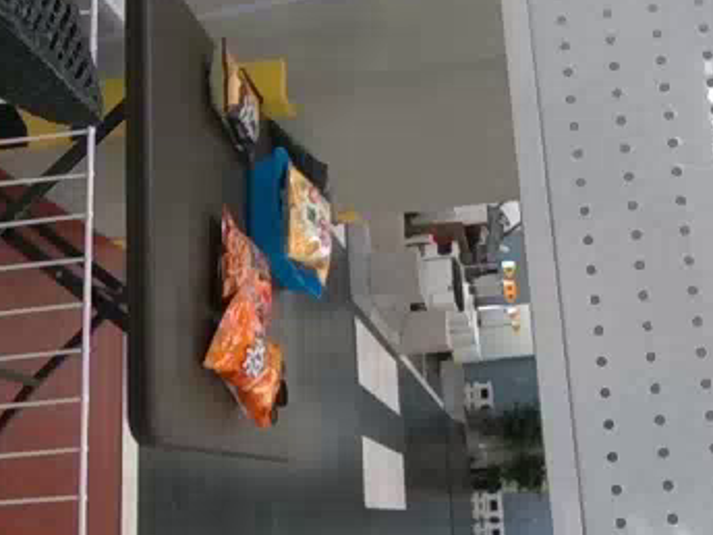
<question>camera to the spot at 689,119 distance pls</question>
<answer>0.42 metres</answer>
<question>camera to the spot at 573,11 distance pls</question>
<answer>0.45 metres</answer>
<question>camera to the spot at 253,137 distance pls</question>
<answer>1.64 metres</answer>
